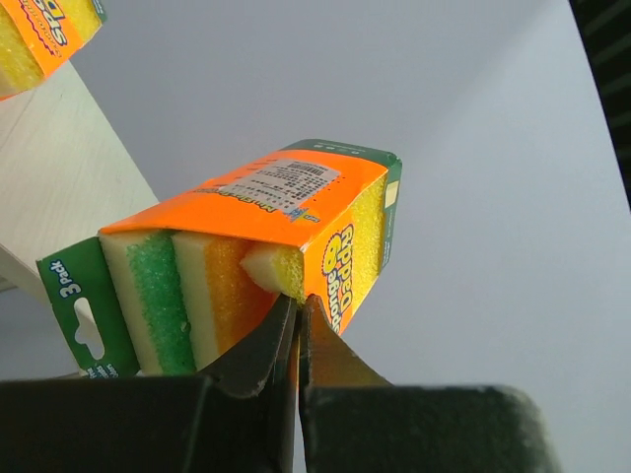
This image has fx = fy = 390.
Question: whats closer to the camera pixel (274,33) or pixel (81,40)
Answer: pixel (81,40)

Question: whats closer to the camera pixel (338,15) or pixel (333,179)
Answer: pixel (333,179)

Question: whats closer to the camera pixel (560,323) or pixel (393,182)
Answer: pixel (393,182)

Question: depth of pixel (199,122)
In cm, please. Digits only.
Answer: 50.1

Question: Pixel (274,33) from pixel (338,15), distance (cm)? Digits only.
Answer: 8.8

